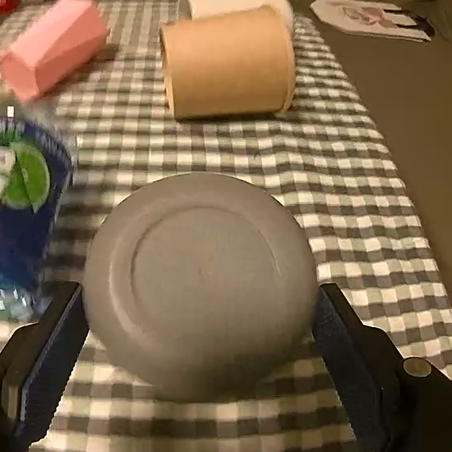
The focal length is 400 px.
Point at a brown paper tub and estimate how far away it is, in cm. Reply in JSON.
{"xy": [233, 64], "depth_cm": 26.3}
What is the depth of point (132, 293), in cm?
9.5
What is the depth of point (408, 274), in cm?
22.0
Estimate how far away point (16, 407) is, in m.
0.064
